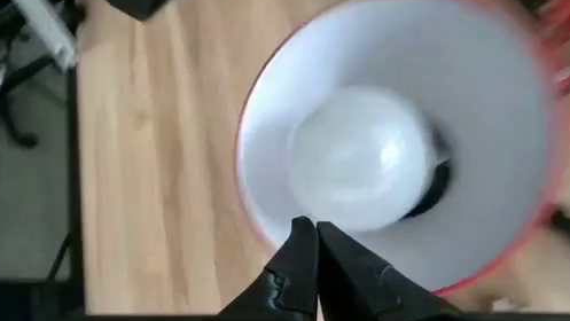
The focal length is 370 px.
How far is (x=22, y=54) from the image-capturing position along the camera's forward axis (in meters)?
1.763

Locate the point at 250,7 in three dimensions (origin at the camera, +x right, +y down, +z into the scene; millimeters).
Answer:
(-33, -146, 359)

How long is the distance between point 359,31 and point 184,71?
0.259m

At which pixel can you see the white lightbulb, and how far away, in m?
(361,161), 0.139 m

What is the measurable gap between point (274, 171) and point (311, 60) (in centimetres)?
4.7

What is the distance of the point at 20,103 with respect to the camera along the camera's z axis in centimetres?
175.5

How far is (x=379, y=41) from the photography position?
0.148 m

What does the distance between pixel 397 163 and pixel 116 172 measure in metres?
0.309

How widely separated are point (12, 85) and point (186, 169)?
1898 millimetres

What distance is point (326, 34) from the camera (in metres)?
0.147

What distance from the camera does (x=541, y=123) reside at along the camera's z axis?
4.76 inches

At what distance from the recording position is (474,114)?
137 millimetres

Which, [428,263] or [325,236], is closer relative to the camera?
[325,236]

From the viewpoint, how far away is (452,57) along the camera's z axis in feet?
0.458

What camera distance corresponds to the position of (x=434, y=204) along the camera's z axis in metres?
0.138

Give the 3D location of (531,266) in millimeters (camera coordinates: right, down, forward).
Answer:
(147, 63, 219)

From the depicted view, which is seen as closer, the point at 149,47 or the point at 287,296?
the point at 287,296

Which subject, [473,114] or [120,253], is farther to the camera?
[120,253]
